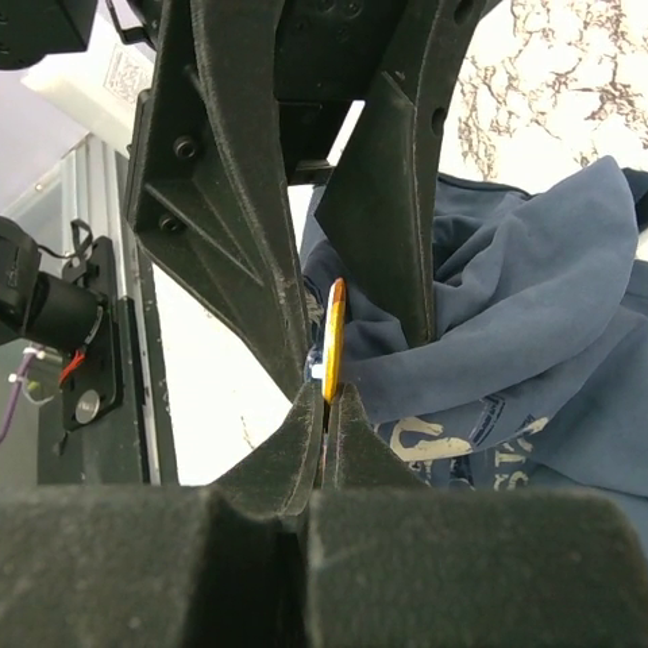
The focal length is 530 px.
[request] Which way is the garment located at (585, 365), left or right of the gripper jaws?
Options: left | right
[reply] right
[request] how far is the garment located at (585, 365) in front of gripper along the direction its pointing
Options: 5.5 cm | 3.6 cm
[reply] 3.6 cm
